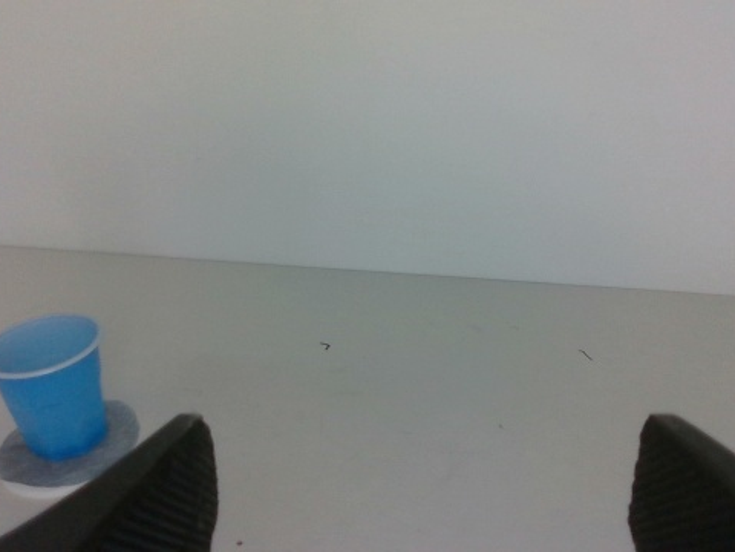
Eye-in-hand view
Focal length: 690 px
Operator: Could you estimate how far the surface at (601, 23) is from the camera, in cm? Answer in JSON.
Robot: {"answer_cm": 52.0}
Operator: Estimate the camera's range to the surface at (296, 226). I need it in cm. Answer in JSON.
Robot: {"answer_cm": 64.5}
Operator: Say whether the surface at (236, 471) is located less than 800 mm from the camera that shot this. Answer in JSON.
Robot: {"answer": true}
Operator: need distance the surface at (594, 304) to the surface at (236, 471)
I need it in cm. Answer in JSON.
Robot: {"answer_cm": 33.8}
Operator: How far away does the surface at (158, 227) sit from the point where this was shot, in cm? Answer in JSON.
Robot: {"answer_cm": 67.3}
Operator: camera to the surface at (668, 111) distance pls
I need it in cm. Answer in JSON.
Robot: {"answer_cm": 54.1}
